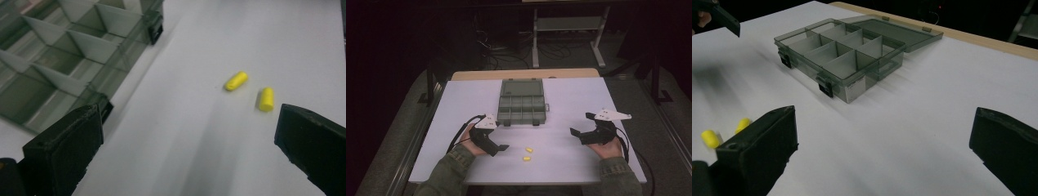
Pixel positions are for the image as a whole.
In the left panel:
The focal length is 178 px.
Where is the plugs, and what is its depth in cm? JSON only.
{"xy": [236, 81], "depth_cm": 18.3}
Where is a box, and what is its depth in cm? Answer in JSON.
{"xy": [61, 61], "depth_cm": 18.6}
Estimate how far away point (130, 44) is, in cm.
18.5
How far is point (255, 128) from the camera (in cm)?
17.0
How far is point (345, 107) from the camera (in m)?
0.180
